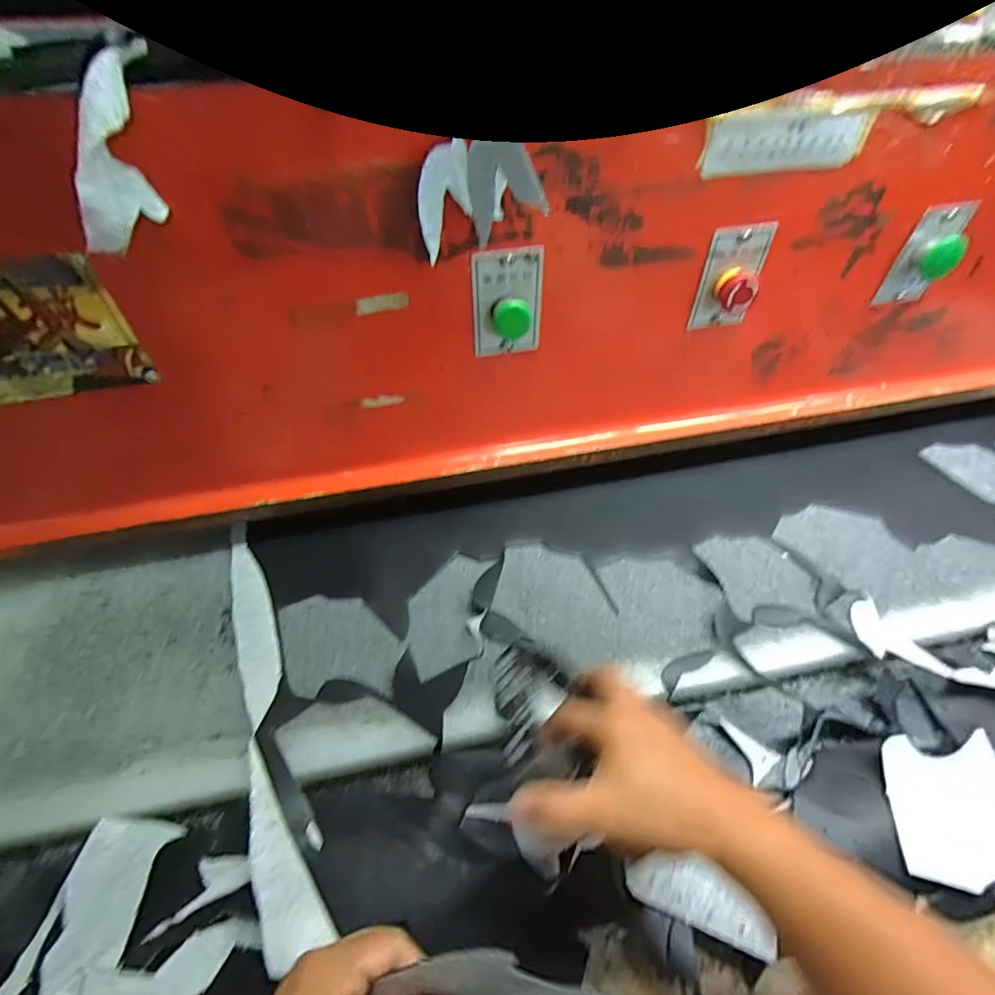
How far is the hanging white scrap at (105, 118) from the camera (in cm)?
26.8
